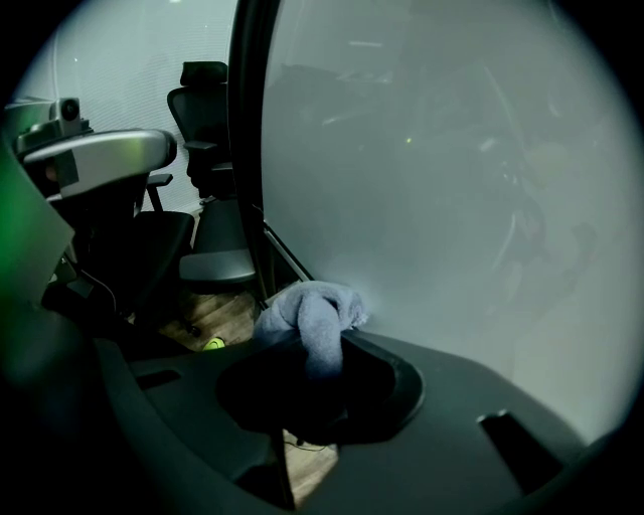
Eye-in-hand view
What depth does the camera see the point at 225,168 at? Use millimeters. ~593 millimeters
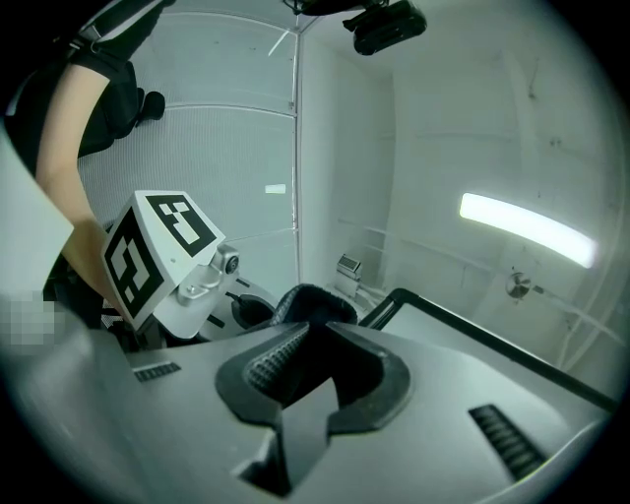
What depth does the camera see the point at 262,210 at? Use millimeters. ~1355 millimeters
